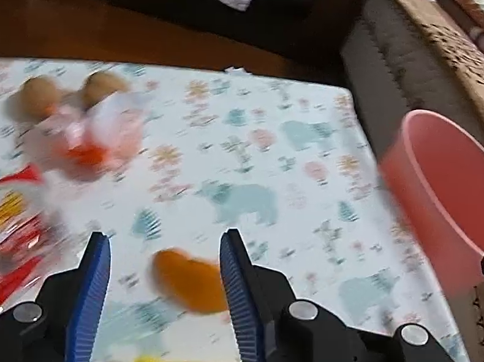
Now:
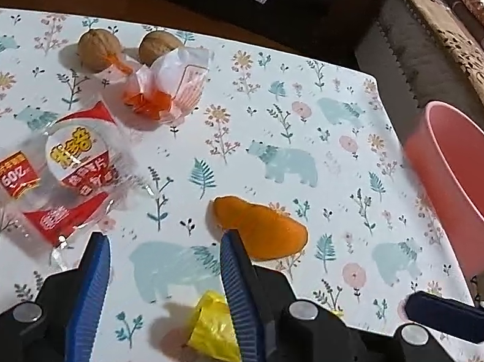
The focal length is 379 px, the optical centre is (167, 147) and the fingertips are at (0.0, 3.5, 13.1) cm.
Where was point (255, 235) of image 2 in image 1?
[198, 289]
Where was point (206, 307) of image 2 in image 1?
out of view
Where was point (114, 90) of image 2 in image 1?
[54, 142]
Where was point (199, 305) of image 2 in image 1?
out of view
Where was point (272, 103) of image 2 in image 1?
[228, 135]
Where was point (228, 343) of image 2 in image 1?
out of view
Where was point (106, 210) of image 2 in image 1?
[42, 273]
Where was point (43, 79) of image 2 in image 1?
out of view
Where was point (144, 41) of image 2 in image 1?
[87, 84]
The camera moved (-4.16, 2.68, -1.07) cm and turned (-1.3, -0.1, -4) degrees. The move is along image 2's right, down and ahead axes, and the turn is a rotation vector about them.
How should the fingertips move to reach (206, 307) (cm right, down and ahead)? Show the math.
Same point in image 1: out of view, so can't triangulate
Estimated depth: about 17.6 cm
Right of the camera: about 1.9 cm
Down from the camera: about 8.0 cm
Offset = (right, down, depth) - fingertips = (1.9, 8.0, 17.6) - (0.0, 3.5, 13.1) = (1.9, 4.5, 4.5) cm
Between the fingers? no
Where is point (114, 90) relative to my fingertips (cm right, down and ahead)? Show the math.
Same point in image 1: (54, 142)
Lens distortion: small
With the camera's turn undone = (54, 142) rotated by (1.3, 0.1, 4) degrees = (56, 126)
Disparity in x = 56 - 114 = -58 px
Pixels from centre = 56 - 167 = -111 px
Depth = (focal length * move right - pixels from centre * move ahead) / disparity = (379 * (-4.16) - (-111) * (-1.07)) / (-58) = (-1576.64 - 118.77) / (-58) = -1695.41 / (-58) = 29.2 cm
Right of the camera = (x - centre x) * depth / focal length = (114 - 167) * 29.2 / 379 = -4.1 cm
Down from the camera = (y - centre y) * depth / focal length = (90 - 147) * 29.2 / 379 = -4.4 cm
Offset = (right, down, depth) - fingertips = (-4.1, -4.4, 29.2) - (0.0, 3.5, 13.1) = (-4.1, -7.9, 16.1) cm
Between the fingers? no
